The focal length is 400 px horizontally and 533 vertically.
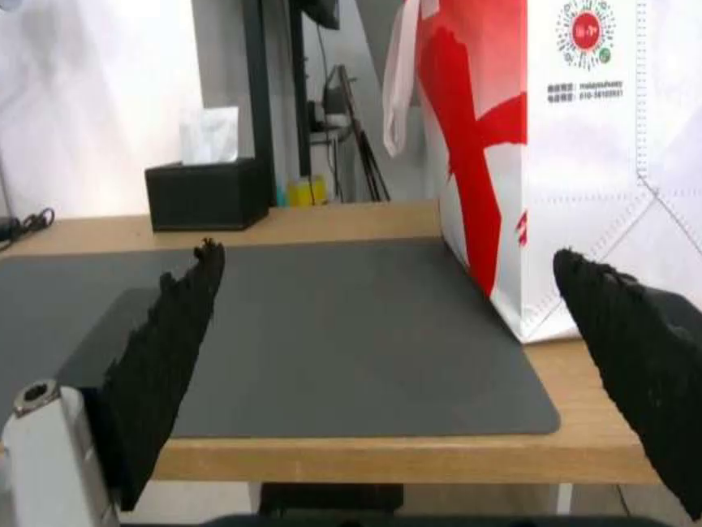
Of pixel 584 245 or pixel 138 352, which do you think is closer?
pixel 138 352

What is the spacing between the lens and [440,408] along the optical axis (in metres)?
0.30

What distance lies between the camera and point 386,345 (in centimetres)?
37.8

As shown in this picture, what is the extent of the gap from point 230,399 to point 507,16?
1.076ft

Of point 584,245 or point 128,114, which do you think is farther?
point 128,114

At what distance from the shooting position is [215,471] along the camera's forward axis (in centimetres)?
29.0

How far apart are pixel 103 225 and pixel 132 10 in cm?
36.4

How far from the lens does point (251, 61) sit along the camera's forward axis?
0.99 metres

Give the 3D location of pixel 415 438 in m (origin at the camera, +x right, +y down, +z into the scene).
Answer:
(0.046, 0.093, 0.279)

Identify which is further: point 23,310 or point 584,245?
point 23,310

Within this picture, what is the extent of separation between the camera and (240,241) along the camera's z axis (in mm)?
708

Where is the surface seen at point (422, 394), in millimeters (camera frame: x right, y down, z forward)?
(57, 78, 316)

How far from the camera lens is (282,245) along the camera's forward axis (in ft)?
2.18

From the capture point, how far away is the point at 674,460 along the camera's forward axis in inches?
3.28

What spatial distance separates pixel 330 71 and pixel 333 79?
12.3 cm

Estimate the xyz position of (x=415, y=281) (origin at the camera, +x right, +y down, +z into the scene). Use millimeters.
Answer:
(81, 17, 501)

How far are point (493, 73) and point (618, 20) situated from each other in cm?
9.6

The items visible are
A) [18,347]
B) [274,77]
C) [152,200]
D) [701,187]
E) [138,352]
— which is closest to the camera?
[138,352]

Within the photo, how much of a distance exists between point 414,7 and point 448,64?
2.01 inches

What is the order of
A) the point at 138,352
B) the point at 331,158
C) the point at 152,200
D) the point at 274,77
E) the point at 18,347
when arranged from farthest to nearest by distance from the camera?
the point at 331,158 → the point at 274,77 → the point at 152,200 → the point at 18,347 → the point at 138,352

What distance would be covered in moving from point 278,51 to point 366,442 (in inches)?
46.69

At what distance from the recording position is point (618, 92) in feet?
1.02

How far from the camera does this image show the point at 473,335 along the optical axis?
1.256 ft
